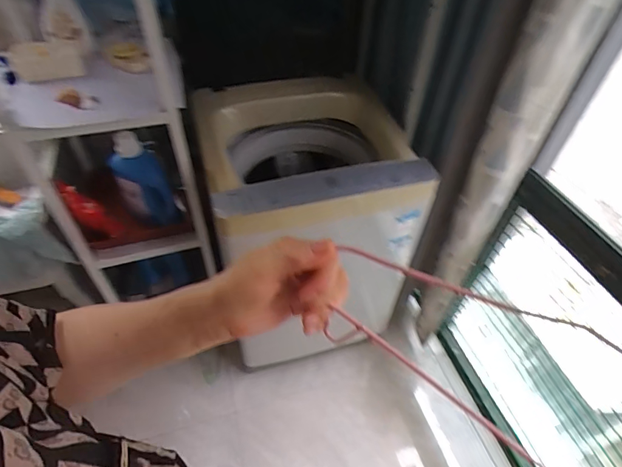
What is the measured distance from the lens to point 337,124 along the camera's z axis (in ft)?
3.890

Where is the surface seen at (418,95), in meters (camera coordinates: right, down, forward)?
(0.294, -0.378, 1.060)

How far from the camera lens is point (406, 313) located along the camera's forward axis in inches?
61.34

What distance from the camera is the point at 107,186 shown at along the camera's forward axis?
4.202 ft

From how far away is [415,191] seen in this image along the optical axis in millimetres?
927

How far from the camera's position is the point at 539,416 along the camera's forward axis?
122.4cm

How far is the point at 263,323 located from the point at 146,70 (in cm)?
86.2

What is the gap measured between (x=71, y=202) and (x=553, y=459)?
5.122 feet

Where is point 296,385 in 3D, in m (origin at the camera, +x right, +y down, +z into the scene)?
(-0.052, 0.554, 1.411)

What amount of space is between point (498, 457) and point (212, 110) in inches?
54.77

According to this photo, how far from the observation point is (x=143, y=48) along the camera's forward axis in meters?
0.991

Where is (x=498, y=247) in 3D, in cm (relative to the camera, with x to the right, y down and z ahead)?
(60.0, 4.4, 123.6)

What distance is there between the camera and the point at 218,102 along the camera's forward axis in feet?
3.452

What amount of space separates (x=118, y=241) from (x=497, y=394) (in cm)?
132.8

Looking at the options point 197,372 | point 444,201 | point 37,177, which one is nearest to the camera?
point 37,177

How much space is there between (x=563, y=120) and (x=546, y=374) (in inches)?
26.49

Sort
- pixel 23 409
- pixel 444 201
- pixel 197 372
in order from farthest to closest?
pixel 197 372 → pixel 444 201 → pixel 23 409

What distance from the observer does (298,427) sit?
133.3 cm

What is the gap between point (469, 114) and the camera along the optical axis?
100.2 cm

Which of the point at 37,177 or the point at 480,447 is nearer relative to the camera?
the point at 37,177

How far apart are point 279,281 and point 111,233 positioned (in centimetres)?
100.9

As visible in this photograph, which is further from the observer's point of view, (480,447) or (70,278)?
(480,447)

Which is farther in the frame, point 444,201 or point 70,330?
point 444,201
